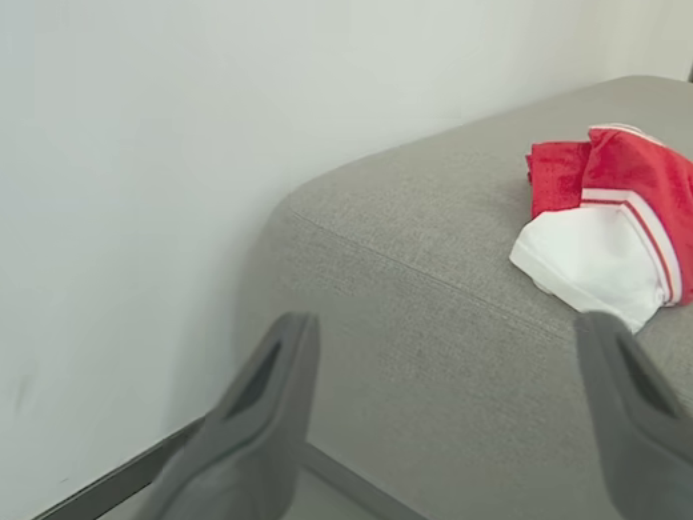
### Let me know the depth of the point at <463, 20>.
80.7 cm.

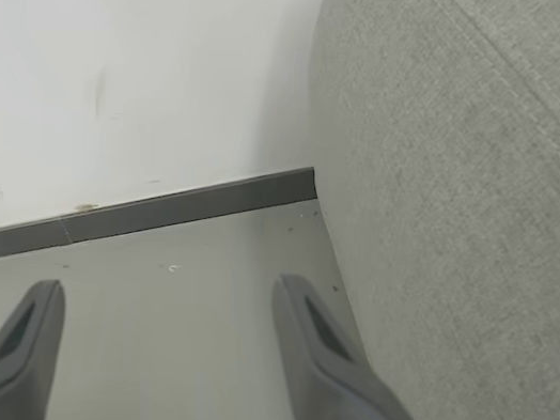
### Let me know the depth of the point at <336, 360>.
8.6 cm.

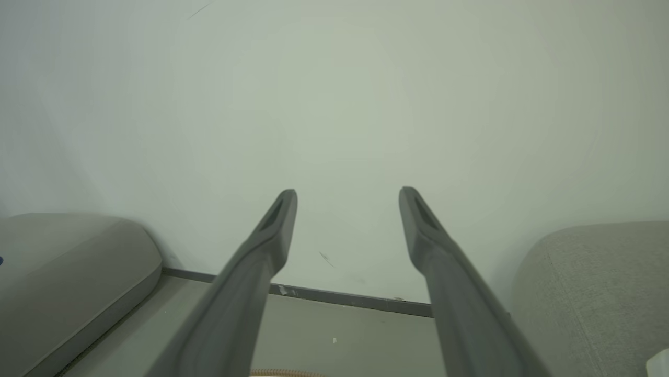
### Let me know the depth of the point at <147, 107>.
68.2 cm.

